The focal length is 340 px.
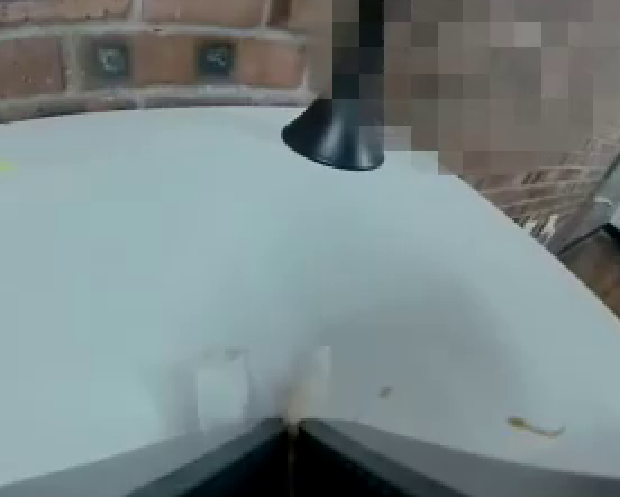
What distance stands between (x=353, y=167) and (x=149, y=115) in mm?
191

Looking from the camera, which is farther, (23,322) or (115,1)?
(115,1)

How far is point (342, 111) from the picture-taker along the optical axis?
27.4 centimetres

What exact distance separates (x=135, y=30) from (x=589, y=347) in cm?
42.5

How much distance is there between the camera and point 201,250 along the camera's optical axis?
174mm

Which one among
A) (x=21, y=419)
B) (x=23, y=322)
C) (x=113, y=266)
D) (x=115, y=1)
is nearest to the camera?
(x=21, y=419)

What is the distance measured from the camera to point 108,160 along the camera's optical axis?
216mm

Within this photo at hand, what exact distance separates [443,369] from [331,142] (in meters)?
0.196

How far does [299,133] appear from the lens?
28.6 cm

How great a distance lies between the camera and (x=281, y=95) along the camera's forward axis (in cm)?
36.2

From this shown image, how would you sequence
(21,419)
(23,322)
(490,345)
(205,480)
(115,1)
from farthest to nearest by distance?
(115,1)
(490,345)
(23,322)
(21,419)
(205,480)

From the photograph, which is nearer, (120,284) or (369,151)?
(120,284)

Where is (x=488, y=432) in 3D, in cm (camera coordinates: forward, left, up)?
(13.3, -8.0, -8.1)

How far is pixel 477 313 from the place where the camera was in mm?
189

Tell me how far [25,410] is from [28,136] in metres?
0.235

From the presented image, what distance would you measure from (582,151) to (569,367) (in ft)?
3.900

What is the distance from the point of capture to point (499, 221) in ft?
0.940

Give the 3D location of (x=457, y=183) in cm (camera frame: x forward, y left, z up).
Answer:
(32.1, -14.5, 6.3)

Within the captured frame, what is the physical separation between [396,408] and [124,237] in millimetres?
158

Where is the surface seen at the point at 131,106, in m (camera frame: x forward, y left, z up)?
(0.286, 0.169, 0.137)

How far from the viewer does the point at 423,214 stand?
0.258m

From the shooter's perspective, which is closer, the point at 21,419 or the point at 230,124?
the point at 21,419

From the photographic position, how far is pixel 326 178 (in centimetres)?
26.4
